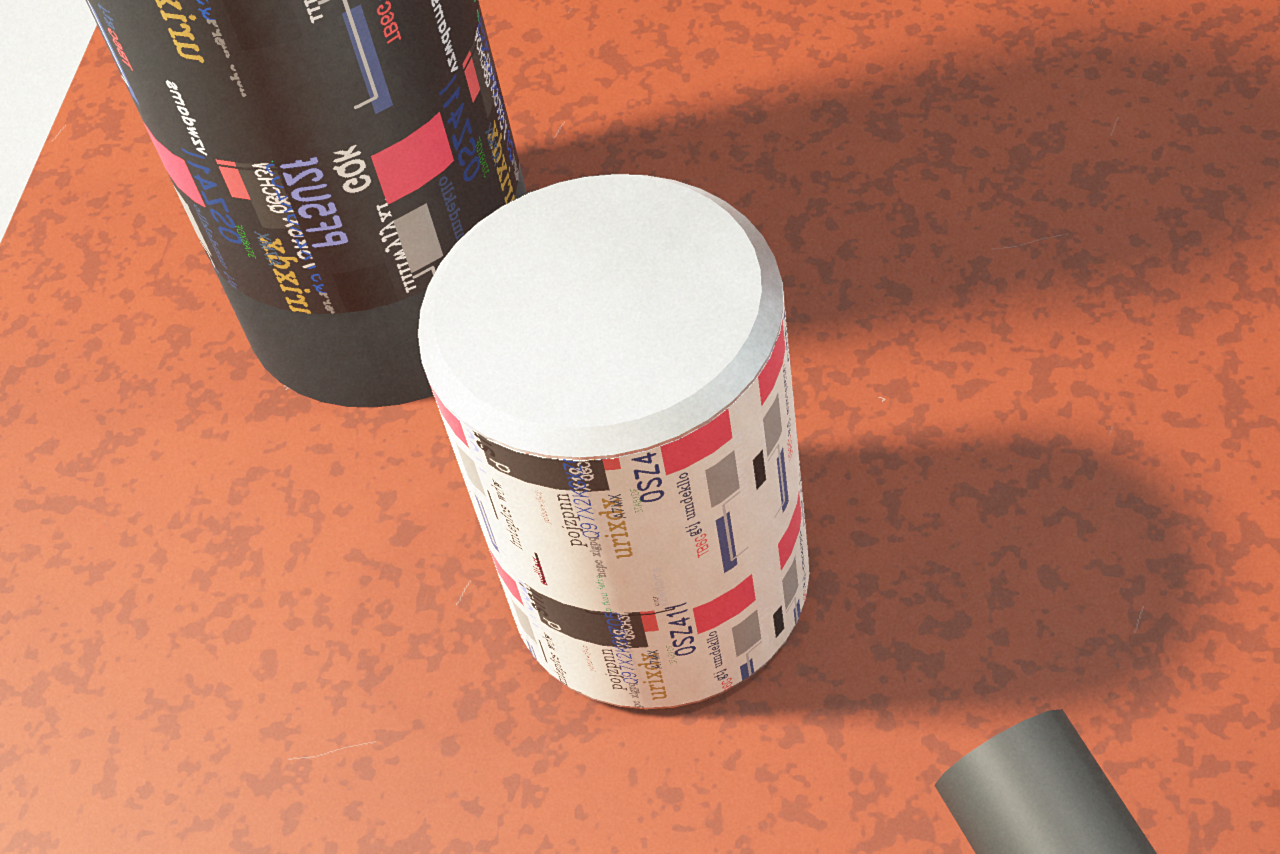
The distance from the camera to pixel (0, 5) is 186cm.
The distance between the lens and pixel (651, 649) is 39cm.
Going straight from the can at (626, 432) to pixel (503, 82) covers 25cm.
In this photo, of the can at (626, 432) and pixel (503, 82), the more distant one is pixel (503, 82).
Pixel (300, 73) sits 39cm from the camera.
